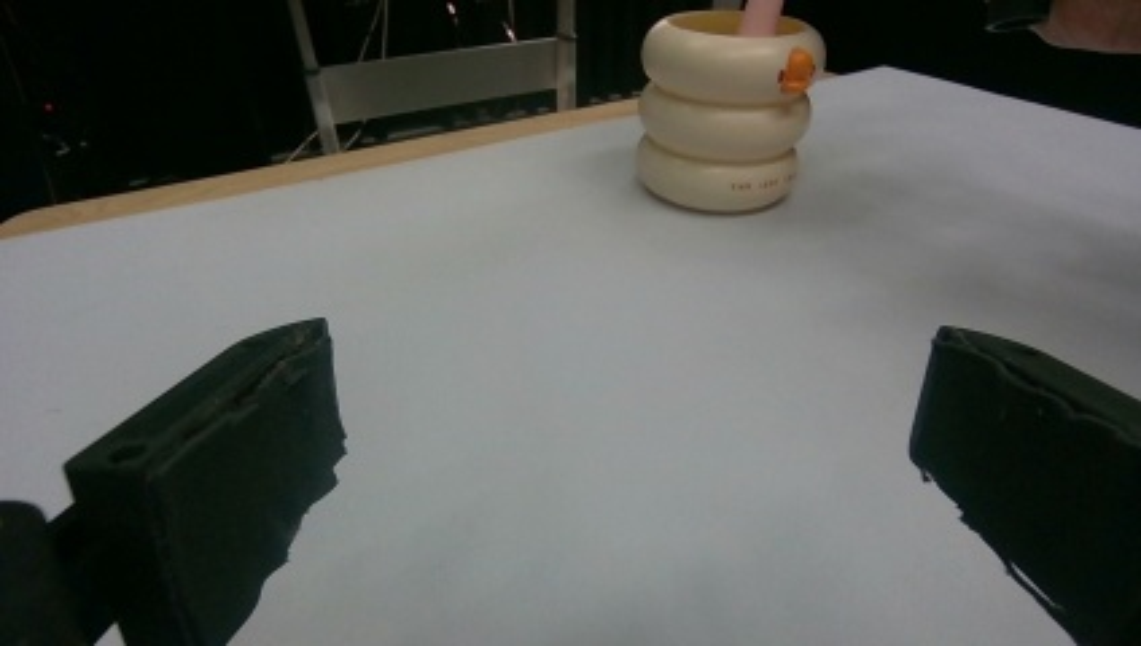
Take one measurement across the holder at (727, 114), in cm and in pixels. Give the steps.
Physical size ≈ 9.7 cm
Edge pixels: (638, 106), (808, 115)
Size in pixels = √((808 − 638)² + (115 − 106)²) = 170 px
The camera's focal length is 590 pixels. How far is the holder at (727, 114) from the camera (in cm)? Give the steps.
Distance = focal length × physical size ÷ size in pixels = 590 × 9.7 ÷ 170 = 33.7 cm
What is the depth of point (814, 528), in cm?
18.6
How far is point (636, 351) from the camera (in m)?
0.255
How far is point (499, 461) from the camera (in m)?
0.207
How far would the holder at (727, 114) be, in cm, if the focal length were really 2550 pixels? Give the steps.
Distance = focal length × physical size ÷ size in pixels = 2550 × 9.7 ÷ 170 = 145.5 cm
